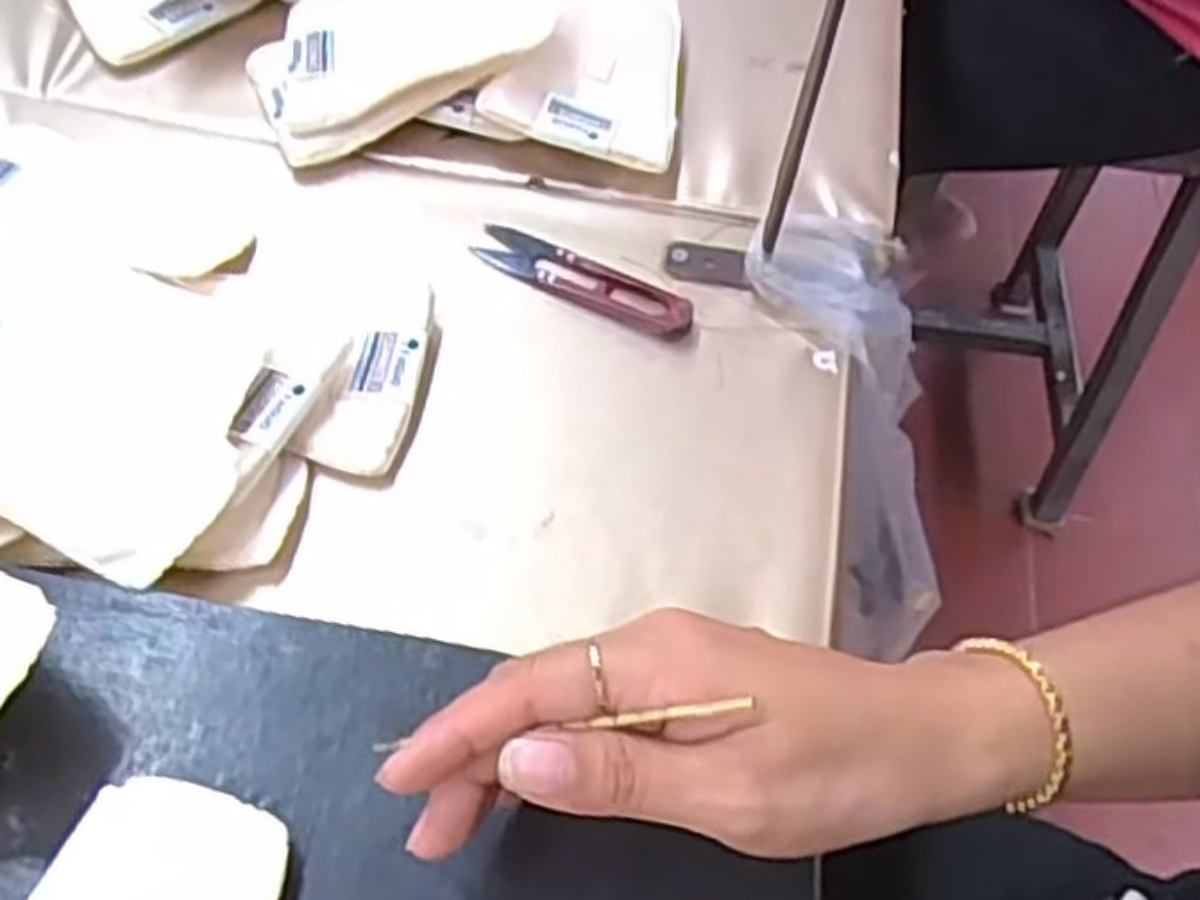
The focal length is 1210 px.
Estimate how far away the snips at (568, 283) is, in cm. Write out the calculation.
Edges: (476, 246), (689, 334)
Real size ≈ 10.0 cm
Size in pixels = √((689 − 476)² + (334 − 246)²) = 230 px
Distance = focal length × real size ÷ size in pixels = 1210 × 10.0 ÷ 230 = 52.6 cm
